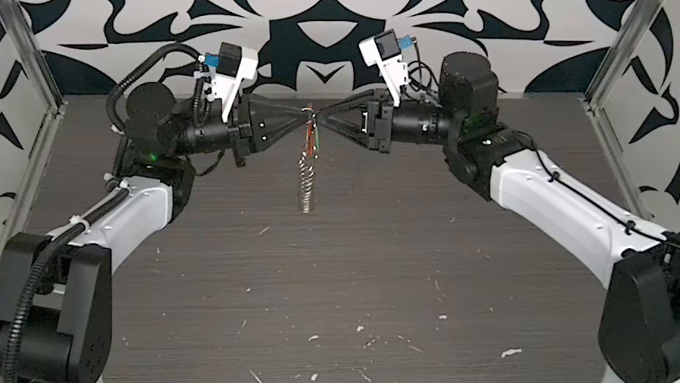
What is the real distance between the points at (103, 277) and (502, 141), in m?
0.460
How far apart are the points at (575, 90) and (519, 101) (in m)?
0.139
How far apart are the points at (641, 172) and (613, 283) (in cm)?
79.4
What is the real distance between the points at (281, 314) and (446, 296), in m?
0.276
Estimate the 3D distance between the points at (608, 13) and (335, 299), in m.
0.774
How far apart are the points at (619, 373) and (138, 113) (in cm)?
55.9
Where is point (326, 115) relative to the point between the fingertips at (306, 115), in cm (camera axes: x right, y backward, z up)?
2.6, 0.5, 0.0
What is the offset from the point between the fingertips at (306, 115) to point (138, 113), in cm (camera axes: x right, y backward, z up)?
-19.6, 9.2, -0.4
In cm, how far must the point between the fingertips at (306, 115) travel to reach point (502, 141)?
24.7
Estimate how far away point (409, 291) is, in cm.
95.7
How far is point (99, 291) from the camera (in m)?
0.509
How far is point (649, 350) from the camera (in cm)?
48.4
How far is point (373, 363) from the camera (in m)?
0.880
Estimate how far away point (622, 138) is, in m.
1.209
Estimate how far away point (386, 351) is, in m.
0.895
